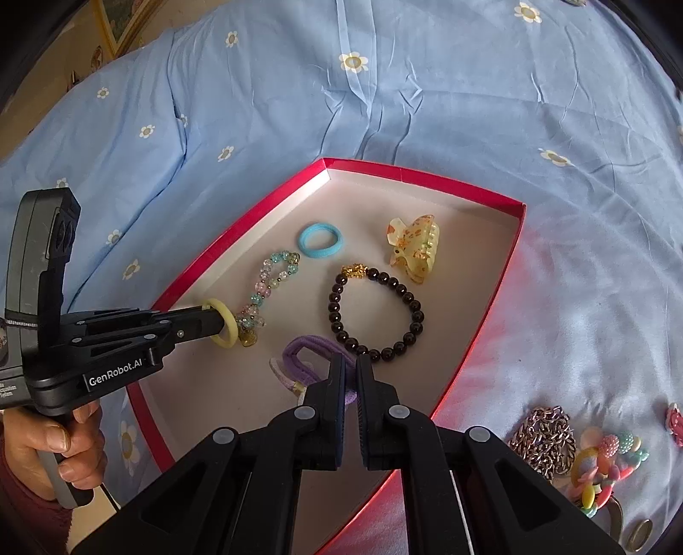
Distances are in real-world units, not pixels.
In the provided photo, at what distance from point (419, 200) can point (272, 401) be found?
0.650ft

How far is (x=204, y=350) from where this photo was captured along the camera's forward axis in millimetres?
175

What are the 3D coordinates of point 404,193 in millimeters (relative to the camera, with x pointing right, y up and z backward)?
(54, 92, -226)

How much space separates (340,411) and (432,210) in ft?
0.602

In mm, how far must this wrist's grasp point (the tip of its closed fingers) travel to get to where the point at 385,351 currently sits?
24

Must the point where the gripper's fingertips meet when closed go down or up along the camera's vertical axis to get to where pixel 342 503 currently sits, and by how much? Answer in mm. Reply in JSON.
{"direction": "down", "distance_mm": 65}

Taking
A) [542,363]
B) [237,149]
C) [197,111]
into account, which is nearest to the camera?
[542,363]

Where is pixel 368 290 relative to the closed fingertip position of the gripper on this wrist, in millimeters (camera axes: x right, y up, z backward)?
(13, 38, -45)

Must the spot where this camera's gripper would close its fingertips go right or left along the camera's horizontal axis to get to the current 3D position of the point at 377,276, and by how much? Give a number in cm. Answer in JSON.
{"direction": "right", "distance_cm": 1.9}

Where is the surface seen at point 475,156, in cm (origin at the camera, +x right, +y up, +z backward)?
(13.7, 14.5, -22.8)

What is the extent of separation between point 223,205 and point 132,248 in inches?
10.24

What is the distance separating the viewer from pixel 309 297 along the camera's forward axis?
7.18 inches

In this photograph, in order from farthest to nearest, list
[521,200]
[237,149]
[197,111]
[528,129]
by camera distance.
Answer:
1. [197,111]
2. [237,149]
3. [528,129]
4. [521,200]

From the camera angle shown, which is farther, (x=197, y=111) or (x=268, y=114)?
(x=197, y=111)

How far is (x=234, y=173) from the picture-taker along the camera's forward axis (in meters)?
0.397

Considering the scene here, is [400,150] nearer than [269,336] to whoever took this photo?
No

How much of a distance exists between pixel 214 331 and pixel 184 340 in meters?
0.023

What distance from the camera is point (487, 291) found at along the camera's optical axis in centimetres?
14.9

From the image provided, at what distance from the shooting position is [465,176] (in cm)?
20.9

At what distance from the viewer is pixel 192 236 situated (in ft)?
0.987

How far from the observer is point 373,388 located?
94 millimetres

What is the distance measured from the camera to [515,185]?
7.27 inches

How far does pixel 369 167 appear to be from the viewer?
233 mm

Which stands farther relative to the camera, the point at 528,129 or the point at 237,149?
the point at 237,149

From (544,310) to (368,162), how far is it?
199mm

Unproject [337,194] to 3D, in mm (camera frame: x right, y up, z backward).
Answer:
(-10, 100, -253)
